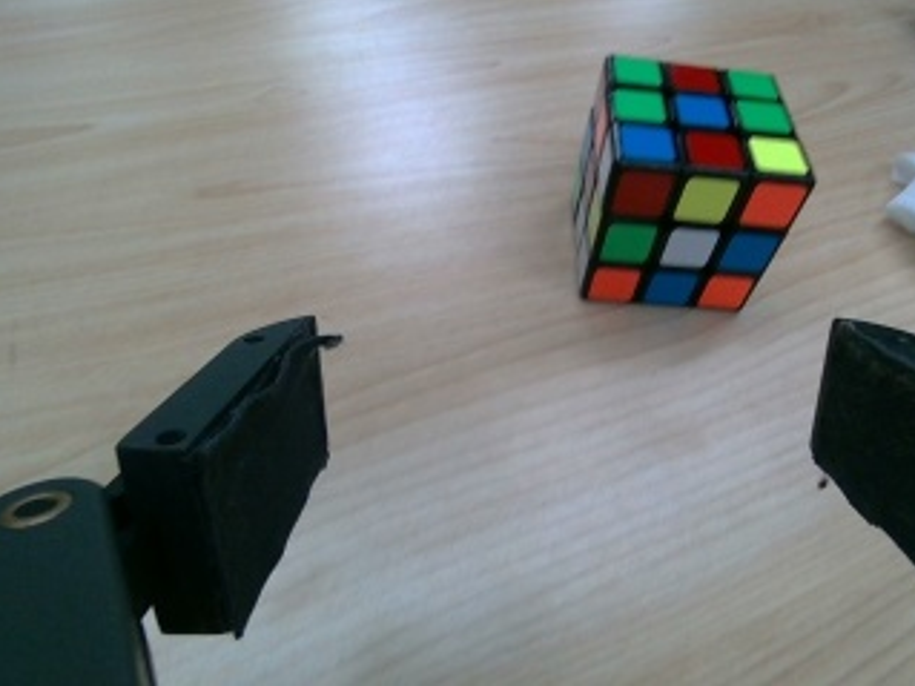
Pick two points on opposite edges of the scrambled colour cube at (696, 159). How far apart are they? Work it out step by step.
True size ≈ 7.4 cm
Edge pixels: (680, 304), (707, 70)
Size in the image = √((707 - 680)² + (304 - 70)²) = 236 px
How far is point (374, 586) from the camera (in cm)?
14.9
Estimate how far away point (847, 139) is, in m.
0.283
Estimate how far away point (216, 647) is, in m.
0.138
